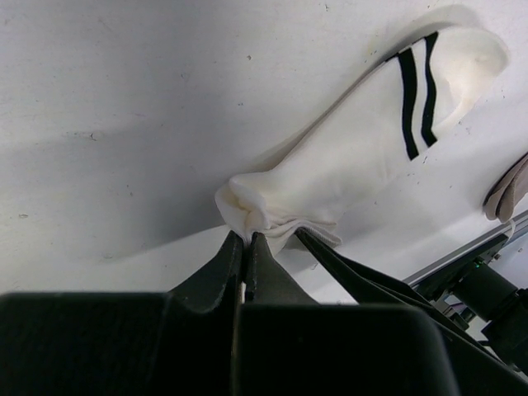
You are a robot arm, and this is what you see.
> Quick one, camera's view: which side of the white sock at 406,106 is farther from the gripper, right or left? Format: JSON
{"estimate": "right"}
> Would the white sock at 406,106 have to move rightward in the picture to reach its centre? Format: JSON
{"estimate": "no"}
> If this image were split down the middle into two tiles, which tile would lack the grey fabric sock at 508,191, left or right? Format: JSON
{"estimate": "left"}
